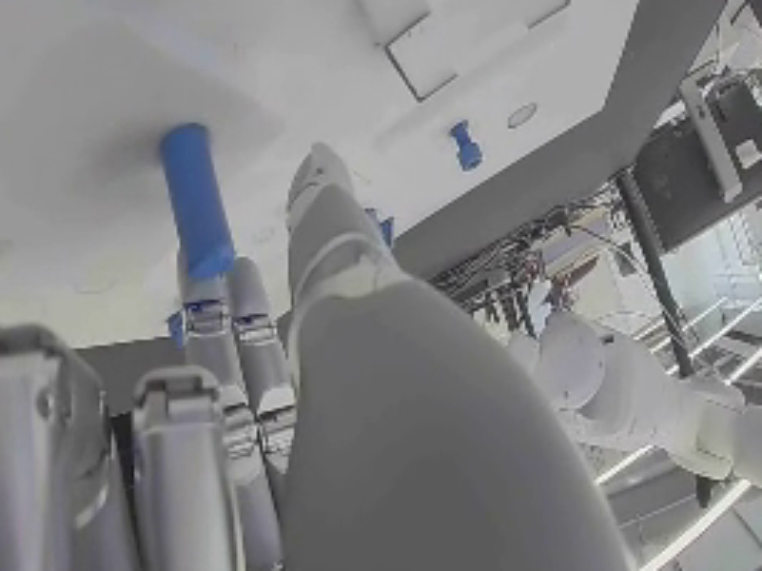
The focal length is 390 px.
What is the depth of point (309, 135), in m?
0.158
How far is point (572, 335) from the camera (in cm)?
35.0
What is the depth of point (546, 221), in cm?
66.1
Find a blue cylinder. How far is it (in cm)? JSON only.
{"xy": [201, 226], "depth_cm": 10.6}
